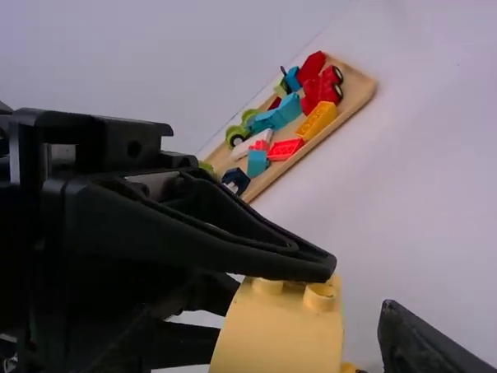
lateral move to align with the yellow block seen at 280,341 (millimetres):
right: 3
